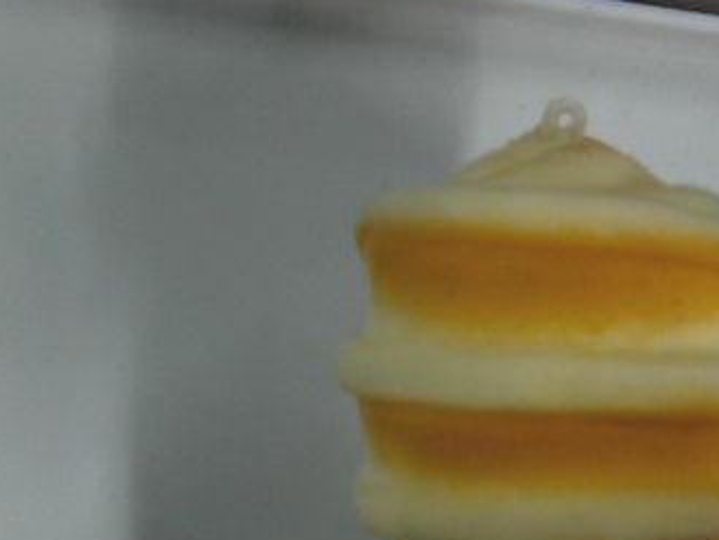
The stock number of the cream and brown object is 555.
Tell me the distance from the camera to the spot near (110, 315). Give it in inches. roughly 8.3 inches
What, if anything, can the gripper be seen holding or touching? The gripper isn't in view, and nothing is seen being held or touched.
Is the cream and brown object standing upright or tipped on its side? Standing upright
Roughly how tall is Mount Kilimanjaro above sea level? About 5,895 metres
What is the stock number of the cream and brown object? 555
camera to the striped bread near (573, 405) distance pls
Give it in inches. roughly 4.7 inches
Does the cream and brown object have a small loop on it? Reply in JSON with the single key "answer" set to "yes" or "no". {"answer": "yes"}
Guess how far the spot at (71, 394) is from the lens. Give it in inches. roughly 8.5 inches
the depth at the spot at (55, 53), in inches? roughly 7.9 inches
